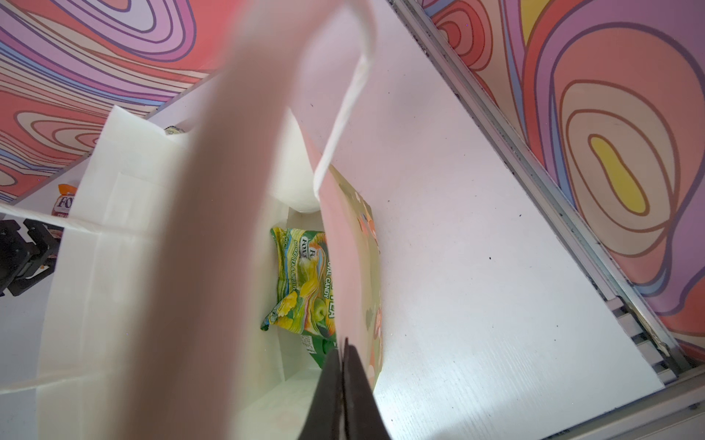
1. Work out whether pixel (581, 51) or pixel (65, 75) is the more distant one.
pixel (65, 75)
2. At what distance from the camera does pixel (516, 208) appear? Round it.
33 cm
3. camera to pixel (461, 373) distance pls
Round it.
30 cm
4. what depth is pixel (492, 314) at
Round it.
31 cm
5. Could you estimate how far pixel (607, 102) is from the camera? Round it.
25 cm
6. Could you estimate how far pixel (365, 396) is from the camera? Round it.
7 cm
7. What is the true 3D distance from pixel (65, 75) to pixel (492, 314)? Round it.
79 cm
